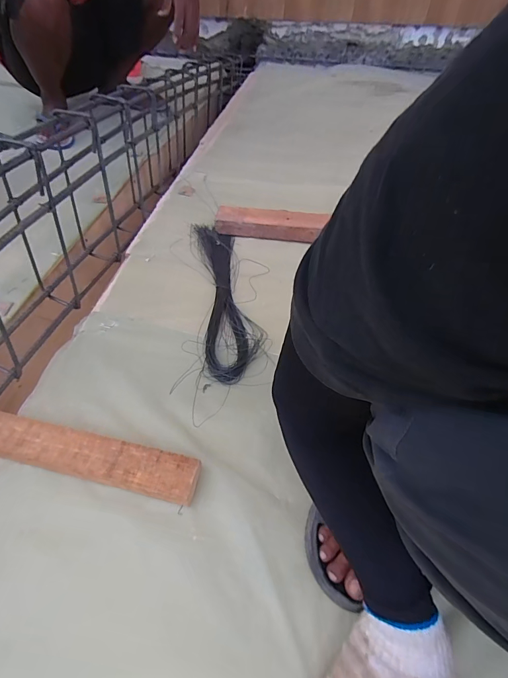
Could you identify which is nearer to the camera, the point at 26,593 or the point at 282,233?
the point at 26,593

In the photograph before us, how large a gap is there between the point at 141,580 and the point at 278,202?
0.835 m

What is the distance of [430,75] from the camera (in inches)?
56.82

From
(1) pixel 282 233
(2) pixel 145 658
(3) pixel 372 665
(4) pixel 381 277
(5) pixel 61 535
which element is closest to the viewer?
(4) pixel 381 277

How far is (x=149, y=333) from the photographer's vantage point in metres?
0.678

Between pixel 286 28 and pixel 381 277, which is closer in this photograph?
pixel 381 277

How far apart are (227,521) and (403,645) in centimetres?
22.7

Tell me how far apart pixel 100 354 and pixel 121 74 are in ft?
3.454

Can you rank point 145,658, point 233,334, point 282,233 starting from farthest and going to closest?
point 282,233 > point 233,334 > point 145,658

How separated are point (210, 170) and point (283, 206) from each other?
0.735 feet

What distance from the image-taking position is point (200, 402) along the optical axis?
1.917 ft

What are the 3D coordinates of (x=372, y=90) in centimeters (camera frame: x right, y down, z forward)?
(41.8, -89.5, 133.9)

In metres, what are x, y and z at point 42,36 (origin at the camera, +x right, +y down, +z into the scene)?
(-0.536, -0.762, 0.901)

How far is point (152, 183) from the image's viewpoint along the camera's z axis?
106.7 centimetres

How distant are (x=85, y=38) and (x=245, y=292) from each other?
3.272 feet

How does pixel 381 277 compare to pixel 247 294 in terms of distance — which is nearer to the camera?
pixel 381 277

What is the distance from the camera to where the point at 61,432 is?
518 millimetres

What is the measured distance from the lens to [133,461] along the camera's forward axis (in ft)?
1.625

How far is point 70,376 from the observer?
0.614 m

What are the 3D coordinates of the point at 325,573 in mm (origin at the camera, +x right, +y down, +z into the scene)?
(83, 280, 445)

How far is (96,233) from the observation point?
2.996 feet

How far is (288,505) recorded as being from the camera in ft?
1.667

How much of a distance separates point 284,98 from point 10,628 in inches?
58.87
